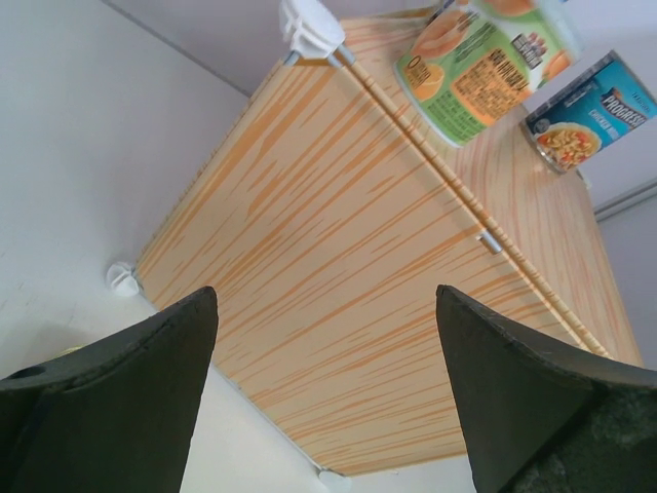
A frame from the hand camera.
To approach the orange-green can seen at 485,53 from the side away from the small can seen at 606,103, do I come in from the right or left, in the camera view? -> Left.
If you number the objects in this photo along a horizontal line so that the small can seen at 606,103 gets a smaller number than the orange-green can seen at 485,53, do you start counting from the right or left? -> Right.
When rendering a z-buffer whose values increase with distance from the camera, which has the smaller value, the orange-green can seen at 485,53 or the small can seen at 606,103? -> The orange-green can.
If the camera focused exactly on the small can seen at 606,103, would the orange-green can seen at 485,53 be blurred because it lies behind the focus or in front of the focus? -> In front of the focus.
